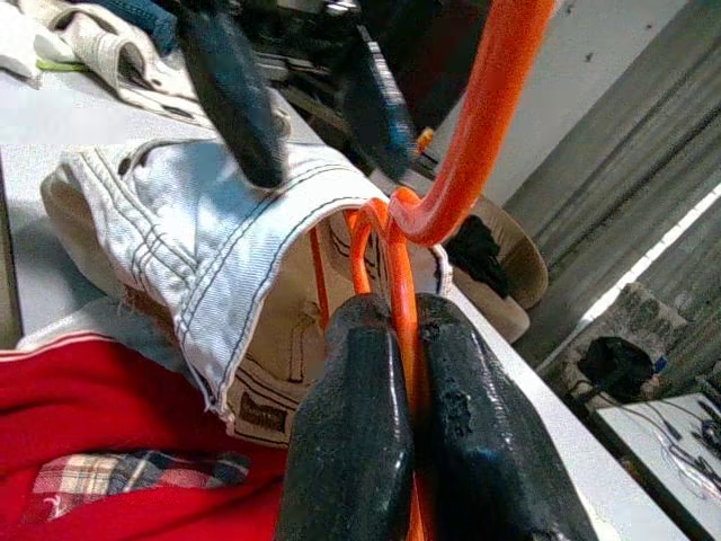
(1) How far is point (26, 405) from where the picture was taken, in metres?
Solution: ~0.221 metres.
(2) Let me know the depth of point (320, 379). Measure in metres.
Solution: ~0.068 metres.
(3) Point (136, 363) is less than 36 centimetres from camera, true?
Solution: Yes.
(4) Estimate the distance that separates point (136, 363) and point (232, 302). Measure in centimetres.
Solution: ~13.6 centimetres.
